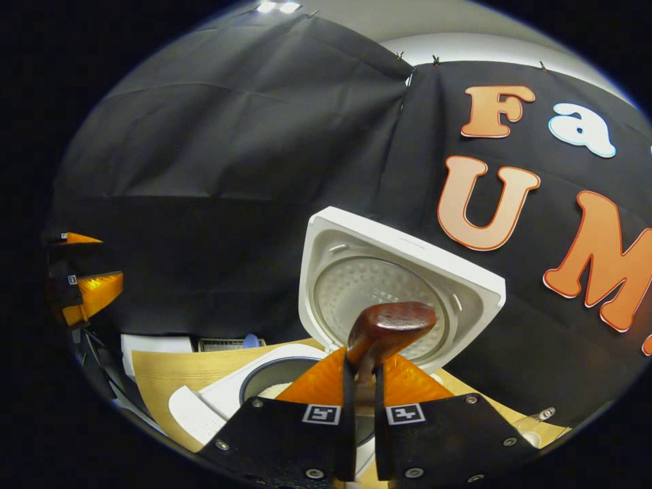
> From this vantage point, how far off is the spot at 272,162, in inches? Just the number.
28.1
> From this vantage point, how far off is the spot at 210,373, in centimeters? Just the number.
37.4
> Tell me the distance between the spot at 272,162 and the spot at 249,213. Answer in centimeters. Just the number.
22.3
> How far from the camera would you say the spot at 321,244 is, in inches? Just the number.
9.5
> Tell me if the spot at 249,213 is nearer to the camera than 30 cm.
No
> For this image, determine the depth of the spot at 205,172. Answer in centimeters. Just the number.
61.7
